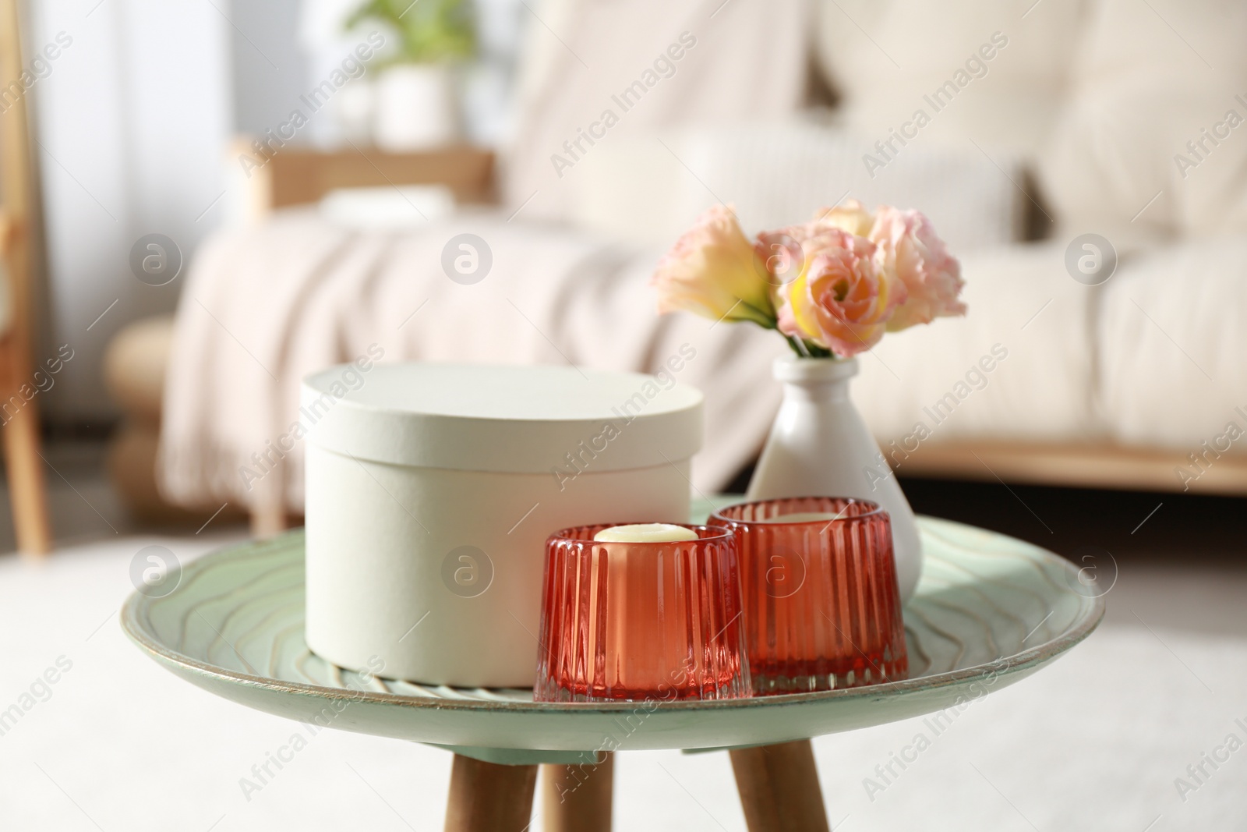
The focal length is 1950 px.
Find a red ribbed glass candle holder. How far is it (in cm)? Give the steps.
Location: (640, 619)
Edges: (542, 621), (740, 617)
Size in pixels = sqrt((740 - 542)^2 + (621 - 617)^2) = 198 px
Real size: about 7.4 cm
Depth = focal length * real size / size in pixels = 1950 * 7.4 / 198 = 72.9 cm
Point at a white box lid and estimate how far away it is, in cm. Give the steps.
Location: (502, 416)
Edges: (299, 408), (700, 423)
Size in pixels = sqrt((700 - 299)^2 + (423 - 408)^2) = 401 px
Real size: about 16.4 cm
Depth = focal length * real size / size in pixels = 1950 * 16.4 / 401 = 79.8 cm
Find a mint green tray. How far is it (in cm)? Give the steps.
Location: (944, 638)
Edges: (159, 660), (1101, 615)
Size in pixels = sqrt((1101 - 159)^2 + (660 - 615)^2) = 943 px
Real size: about 37.8 cm
Depth = focal length * real size / size in pixels = 1950 * 37.8 / 943 = 78.2 cm
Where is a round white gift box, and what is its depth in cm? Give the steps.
Location: (471, 503)
Edges: (309, 596), (687, 387)
Size in pixels = sqrt((687 - 309)^2 + (596 - 387)^2) = 432 px
Real size: about 17.5 cm
Depth = focal length * real size / size in pixels = 1950 * 17.5 / 432 = 79.0 cm
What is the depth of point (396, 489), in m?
0.784
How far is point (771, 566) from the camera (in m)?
0.782
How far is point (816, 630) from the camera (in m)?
0.778
